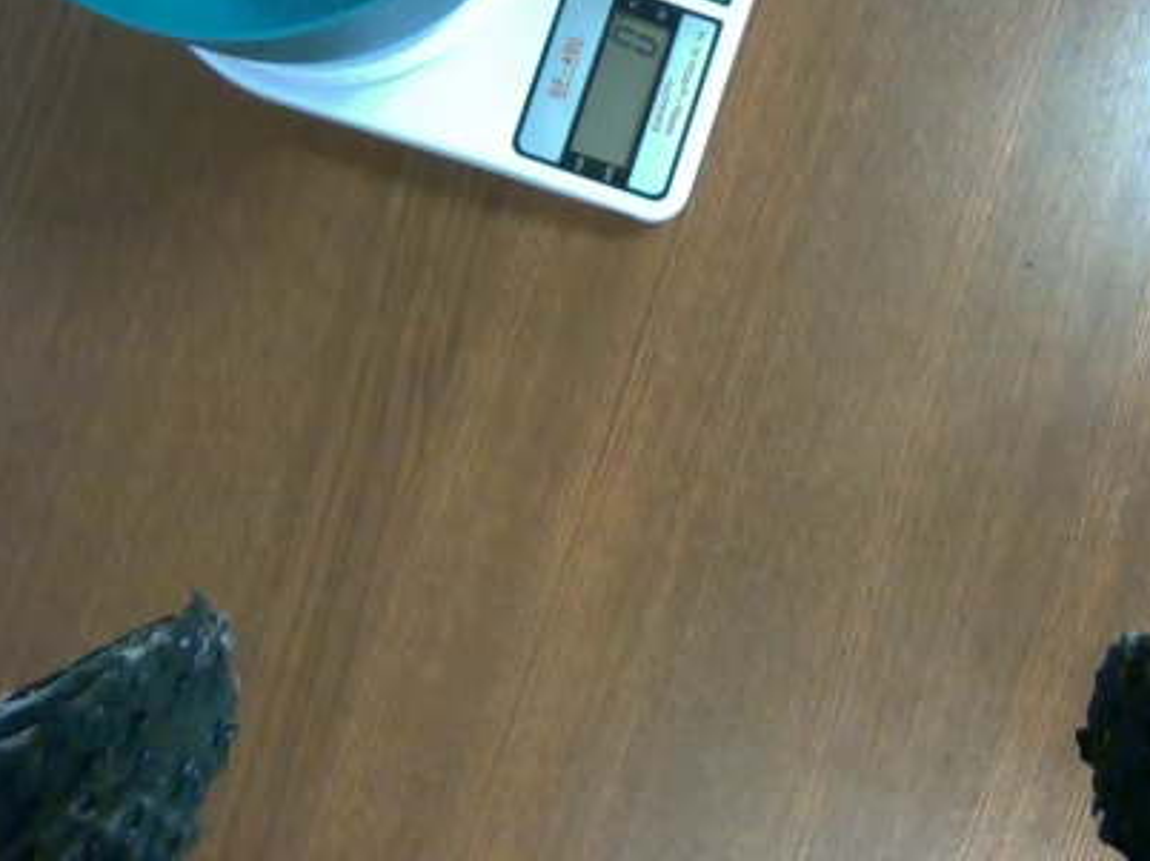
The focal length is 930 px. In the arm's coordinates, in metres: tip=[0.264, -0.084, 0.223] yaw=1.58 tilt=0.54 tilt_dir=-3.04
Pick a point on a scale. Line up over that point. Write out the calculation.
Scale: pixel (556, 87)
Where the gripper would land: (709, 496)
Gap right in the picture ≈ -0.053 m
Gap up in the picture ≈ 0.139 m
Picture right, in the arm's axes = (cos(yaw), sin(yaw)) = (cos(1.58), sin(1.58)) = (-0.009, 1.000)
Picture up, in the arm's axes = (-sin(yaw), cos(yaw)) = (-1.000, -0.009)
Move = gap right × picture right + gap up × picture up = -0.053 × (-0.009, 1.000) + 0.139 × (-1.000, -0.009) = (-0.139, -0.054) m
Goal = tip + move = (0.264, -0.084) + (-0.139, -0.054) = (0.125, -0.138) m
Length of the move = √((-0.139)² + (-0.054)²) = 0.149 m
Lined up to begin with (within 0.02 m)? 0.149 ≥ 0.02, so no
